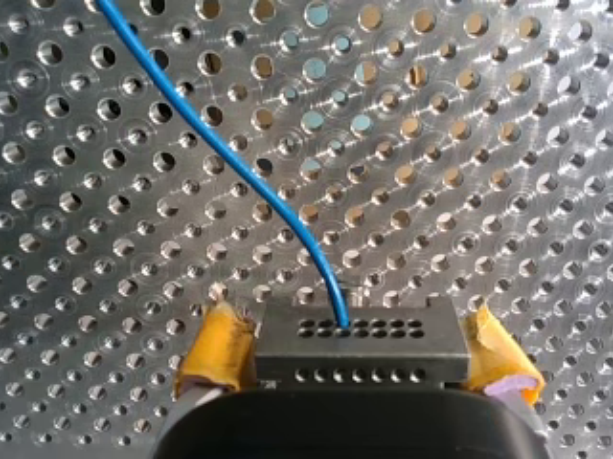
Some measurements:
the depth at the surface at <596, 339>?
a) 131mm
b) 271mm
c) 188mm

b)

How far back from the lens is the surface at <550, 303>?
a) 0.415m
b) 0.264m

b)

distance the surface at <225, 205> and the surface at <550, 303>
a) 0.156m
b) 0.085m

a)

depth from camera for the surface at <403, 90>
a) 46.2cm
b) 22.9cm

b)

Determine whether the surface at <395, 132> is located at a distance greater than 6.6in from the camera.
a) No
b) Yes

b)

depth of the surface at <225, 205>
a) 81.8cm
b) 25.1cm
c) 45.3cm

b)

